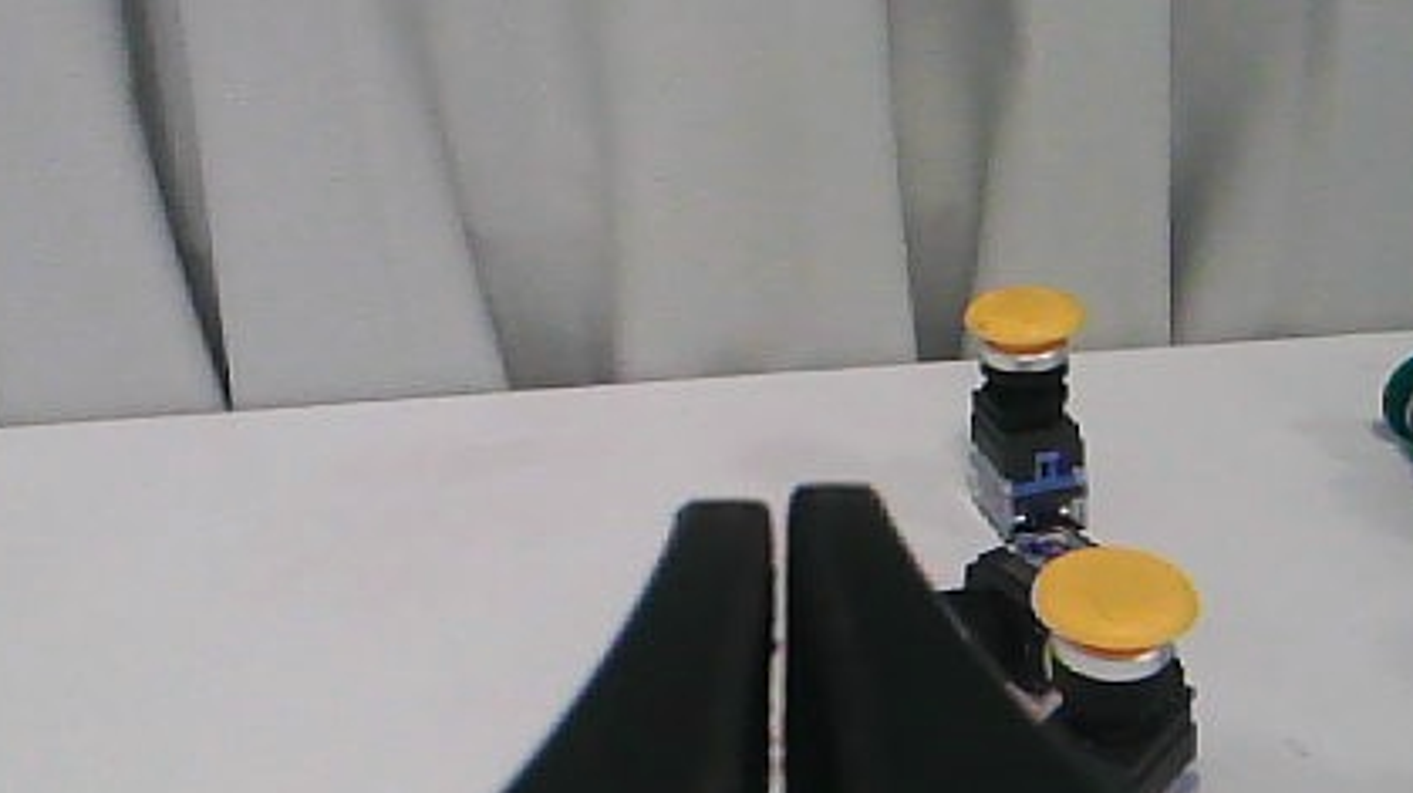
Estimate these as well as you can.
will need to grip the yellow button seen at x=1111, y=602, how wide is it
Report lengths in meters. It measures about 0.038 m.
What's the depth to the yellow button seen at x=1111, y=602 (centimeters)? Roughly 38.5 cm.
